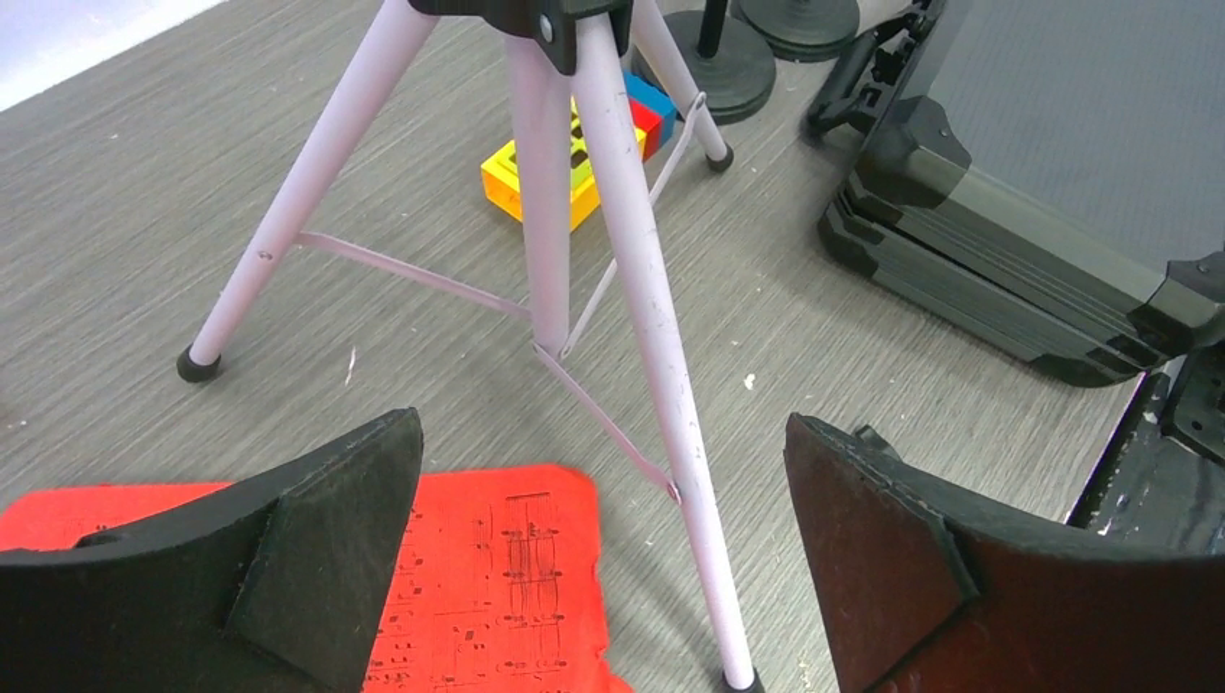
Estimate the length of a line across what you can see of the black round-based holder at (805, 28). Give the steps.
True span ≈ 8.7 cm
Opposite edges: (756, 31), (857, 31)
Span in the image = 857 - 756 = 101 px
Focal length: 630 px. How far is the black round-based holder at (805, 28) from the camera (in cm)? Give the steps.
Distance = focal length · true span / span in the image = 630 · 8.7 / 101 = 54.3 cm
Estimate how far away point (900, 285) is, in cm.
39.8
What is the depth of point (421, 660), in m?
0.305
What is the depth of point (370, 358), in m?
0.375
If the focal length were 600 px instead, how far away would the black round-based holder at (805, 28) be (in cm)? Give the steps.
Distance = focal length · true span / span in the image = 600 · 8.7 / 101 = 51.7 cm
